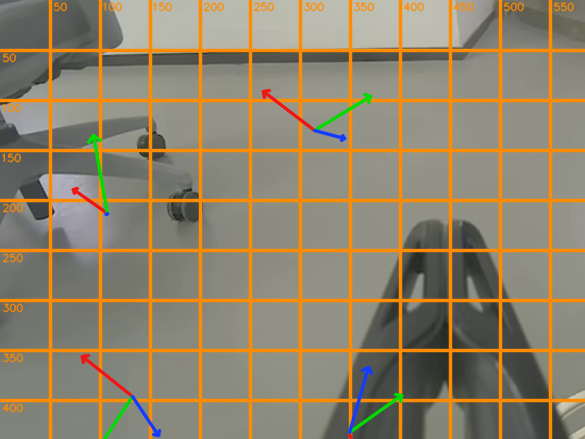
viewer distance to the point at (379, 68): 1.97 m.
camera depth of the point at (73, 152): 1.24 m.
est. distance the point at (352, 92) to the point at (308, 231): 0.80 m.
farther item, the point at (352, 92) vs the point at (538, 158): The point at (352, 92).
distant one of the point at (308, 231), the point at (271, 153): The point at (271, 153).
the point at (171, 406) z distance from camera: 0.85 m.
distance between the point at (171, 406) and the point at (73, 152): 0.61 m.
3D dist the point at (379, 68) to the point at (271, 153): 0.69 m.
